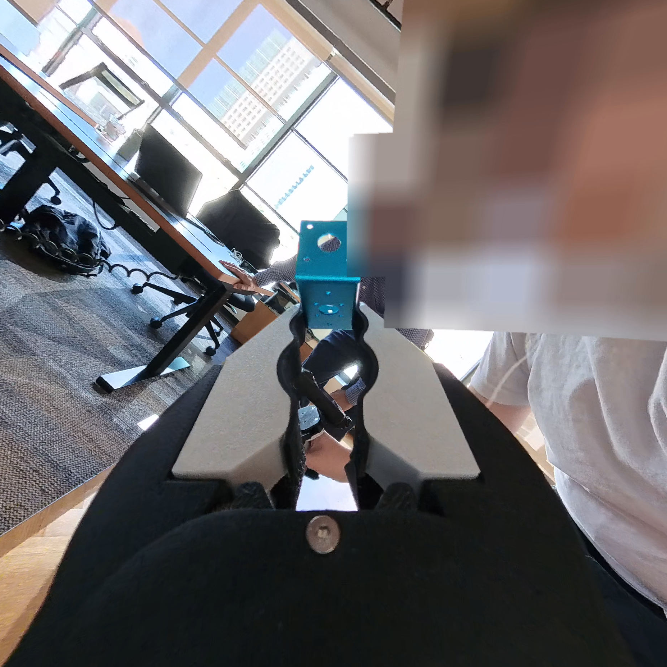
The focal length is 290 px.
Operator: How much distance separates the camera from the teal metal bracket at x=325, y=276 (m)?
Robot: 0.103 m
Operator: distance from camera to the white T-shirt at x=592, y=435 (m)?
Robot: 0.264 m
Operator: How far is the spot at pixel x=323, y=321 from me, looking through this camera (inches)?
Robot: 5.2 in
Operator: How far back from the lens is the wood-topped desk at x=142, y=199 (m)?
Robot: 0.951 m
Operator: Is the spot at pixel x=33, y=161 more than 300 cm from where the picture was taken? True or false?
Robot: false
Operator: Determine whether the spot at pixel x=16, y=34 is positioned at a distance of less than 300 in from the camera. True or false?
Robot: true
